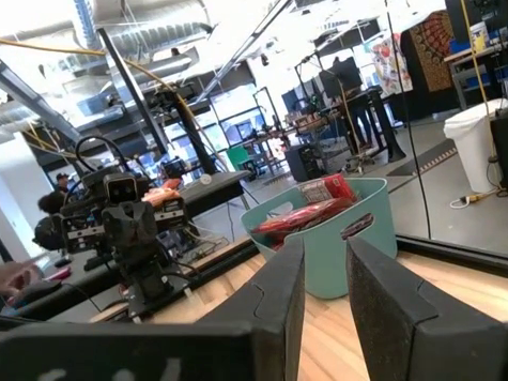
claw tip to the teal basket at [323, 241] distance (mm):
359
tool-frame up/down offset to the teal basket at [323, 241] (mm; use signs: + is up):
-171
